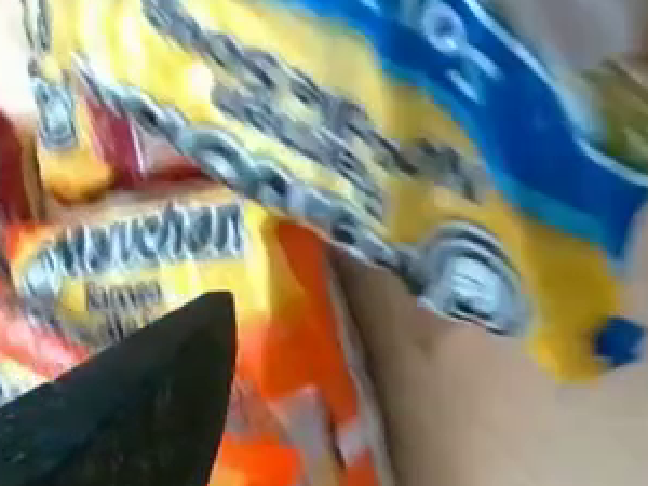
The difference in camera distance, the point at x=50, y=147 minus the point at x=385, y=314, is 0.039 m.
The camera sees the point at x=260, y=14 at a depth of 0.100 m.
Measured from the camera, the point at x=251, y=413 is 0.155 m away.
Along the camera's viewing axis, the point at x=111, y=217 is 0.206 m out.
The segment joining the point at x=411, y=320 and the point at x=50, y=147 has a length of 0.130 m.
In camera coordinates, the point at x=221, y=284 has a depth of 0.172 m.
